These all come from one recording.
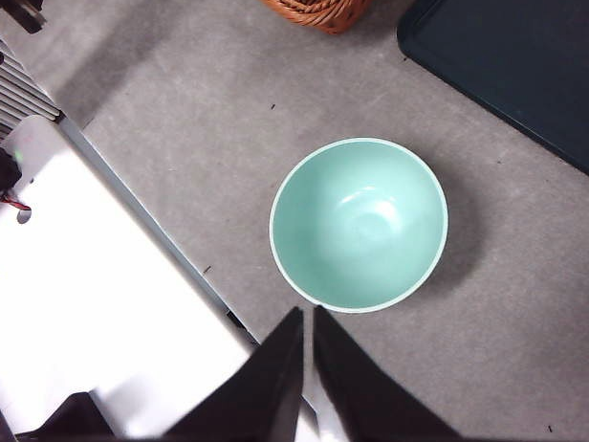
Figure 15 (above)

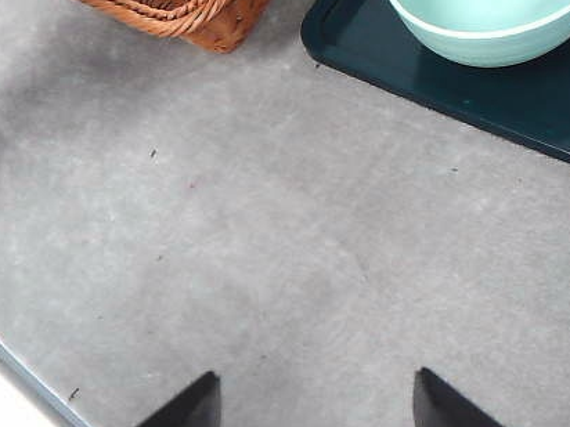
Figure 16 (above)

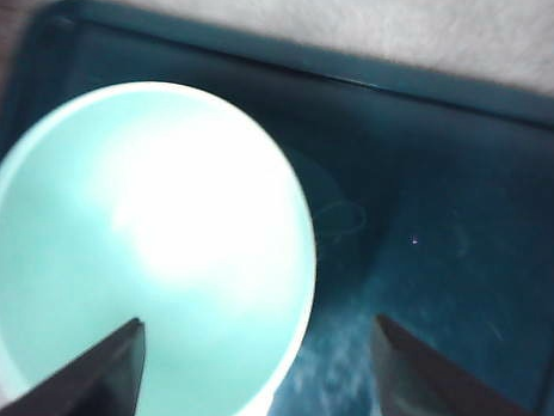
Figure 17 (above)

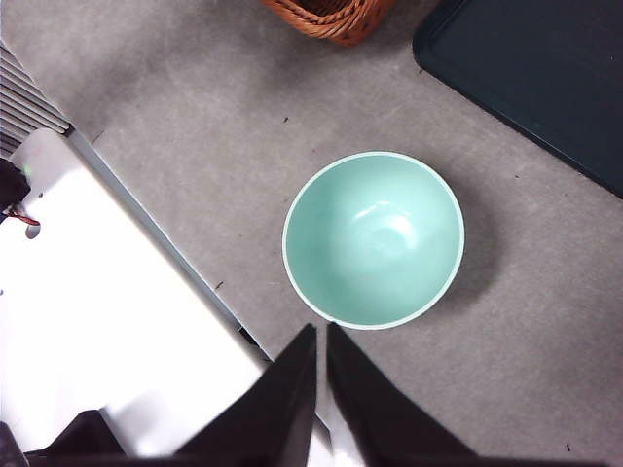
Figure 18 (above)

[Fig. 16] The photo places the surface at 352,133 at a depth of 37 centimetres.
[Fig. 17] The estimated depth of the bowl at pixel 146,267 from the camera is 23 centimetres.
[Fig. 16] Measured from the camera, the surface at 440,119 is 35 centimetres away.
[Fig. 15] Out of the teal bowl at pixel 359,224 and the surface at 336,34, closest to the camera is the teal bowl at pixel 359,224.
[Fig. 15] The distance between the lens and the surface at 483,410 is 28 centimetres.
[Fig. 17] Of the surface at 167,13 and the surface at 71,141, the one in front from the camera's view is the surface at 71,141.
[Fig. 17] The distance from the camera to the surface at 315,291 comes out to 22 centimetres.
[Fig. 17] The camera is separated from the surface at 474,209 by 20 centimetres.
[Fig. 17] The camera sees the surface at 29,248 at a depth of 20 centimetres.
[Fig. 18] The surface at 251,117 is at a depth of 41 centimetres.
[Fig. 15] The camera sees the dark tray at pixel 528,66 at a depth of 32 centimetres.
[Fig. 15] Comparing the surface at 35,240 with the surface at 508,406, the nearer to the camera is the surface at 508,406.
